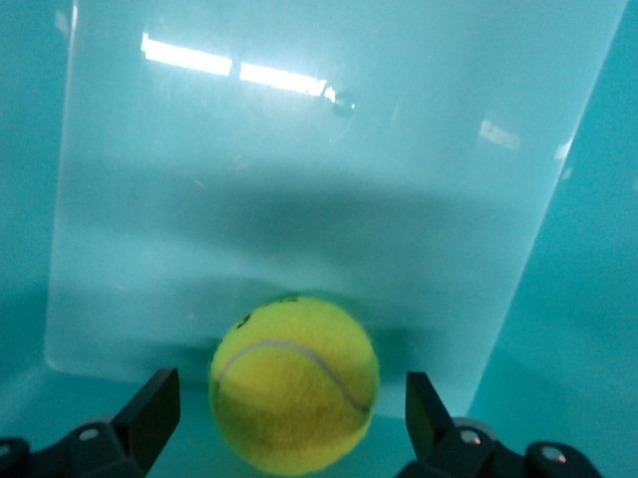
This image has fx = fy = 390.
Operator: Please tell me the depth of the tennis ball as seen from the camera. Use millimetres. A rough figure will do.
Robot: Roughly 145 mm.
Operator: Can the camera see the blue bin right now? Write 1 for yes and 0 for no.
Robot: 1
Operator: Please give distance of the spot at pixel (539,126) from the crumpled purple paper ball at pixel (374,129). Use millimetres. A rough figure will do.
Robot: Not found.
